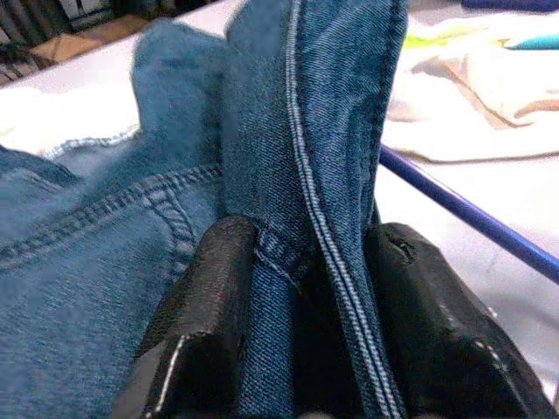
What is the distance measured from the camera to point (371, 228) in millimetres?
92

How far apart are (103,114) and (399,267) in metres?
0.375

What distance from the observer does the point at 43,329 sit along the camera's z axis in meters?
0.094

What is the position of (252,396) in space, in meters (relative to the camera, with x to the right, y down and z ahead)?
(-0.006, 0.038, 0.072)

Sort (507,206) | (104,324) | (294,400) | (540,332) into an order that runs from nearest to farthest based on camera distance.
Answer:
(294,400), (104,324), (540,332), (507,206)

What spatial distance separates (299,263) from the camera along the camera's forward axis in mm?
86

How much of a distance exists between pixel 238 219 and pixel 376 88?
2.11 inches

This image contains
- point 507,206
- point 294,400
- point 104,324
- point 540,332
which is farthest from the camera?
point 507,206

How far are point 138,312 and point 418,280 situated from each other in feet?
0.246

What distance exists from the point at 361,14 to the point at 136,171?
0.091m

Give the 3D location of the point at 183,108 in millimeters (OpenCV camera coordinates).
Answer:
(-41, -42, 149)

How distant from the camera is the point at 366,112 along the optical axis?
98mm

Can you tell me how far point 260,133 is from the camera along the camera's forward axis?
0.320 ft

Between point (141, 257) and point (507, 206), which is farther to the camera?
point (507, 206)

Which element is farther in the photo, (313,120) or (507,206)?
(507,206)

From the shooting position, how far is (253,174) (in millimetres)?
98

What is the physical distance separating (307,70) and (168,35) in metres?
0.126

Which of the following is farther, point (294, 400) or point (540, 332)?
point (540, 332)

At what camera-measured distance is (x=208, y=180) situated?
0.413ft

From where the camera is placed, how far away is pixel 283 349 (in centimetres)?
7.8

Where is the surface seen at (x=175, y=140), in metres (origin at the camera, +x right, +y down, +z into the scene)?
(-0.041, -0.026, 0.137)

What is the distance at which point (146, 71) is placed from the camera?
165 millimetres
